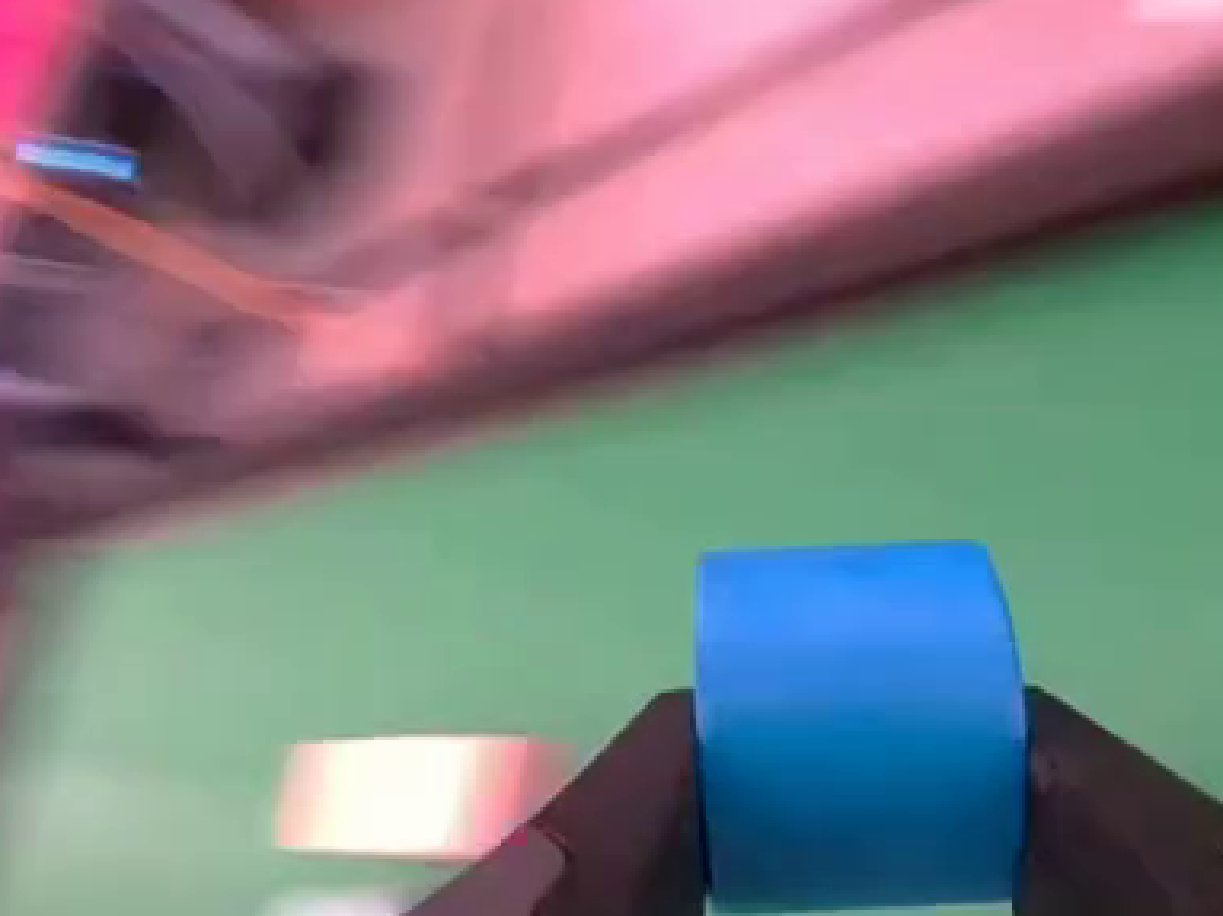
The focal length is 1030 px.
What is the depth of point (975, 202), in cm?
22.6
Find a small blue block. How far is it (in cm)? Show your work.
Pixel: (863, 726)
Edge pixels: (853, 546), (868, 903)
Apparent size = sqrt((868 - 853)^2 + (903 - 546)^2) = 357 px
True size: about 3.5 cm
Depth = focal length * true size / apparent size = 1030 * 3.5 / 357 = 10.1 cm
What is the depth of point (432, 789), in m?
0.261
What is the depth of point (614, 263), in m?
1.902
